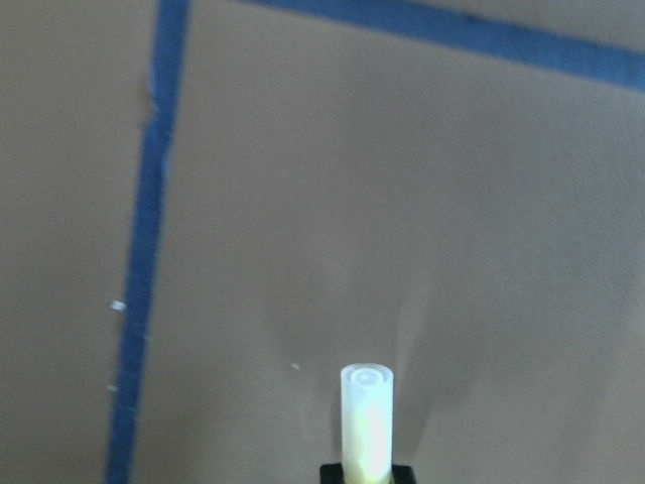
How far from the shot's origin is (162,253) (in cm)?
15.8

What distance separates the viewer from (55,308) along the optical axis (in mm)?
164

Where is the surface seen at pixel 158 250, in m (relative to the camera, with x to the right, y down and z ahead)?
(-0.056, 0.003, 0.158)

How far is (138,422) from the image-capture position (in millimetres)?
171

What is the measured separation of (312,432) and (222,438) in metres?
0.033

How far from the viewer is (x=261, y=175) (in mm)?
151

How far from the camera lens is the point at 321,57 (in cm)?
14.3

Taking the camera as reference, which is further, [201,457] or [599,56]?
[201,457]

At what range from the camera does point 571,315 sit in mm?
155

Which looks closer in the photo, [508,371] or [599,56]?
[599,56]

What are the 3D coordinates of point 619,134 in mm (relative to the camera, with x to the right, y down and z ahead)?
(91, -33, 144)

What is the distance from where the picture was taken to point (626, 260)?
15.1 centimetres

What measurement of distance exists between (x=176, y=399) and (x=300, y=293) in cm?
6.1

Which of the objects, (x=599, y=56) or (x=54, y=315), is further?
(x=54, y=315)

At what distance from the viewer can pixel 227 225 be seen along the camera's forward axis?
15.5cm

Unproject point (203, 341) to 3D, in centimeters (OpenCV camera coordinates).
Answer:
(-4.2, 3.5, 16.3)

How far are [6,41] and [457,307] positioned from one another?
0.169 meters

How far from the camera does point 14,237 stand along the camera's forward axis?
15.9 centimetres

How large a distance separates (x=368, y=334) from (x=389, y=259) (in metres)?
0.027

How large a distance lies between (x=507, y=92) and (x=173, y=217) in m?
0.113

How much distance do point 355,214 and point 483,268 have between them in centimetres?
4.6
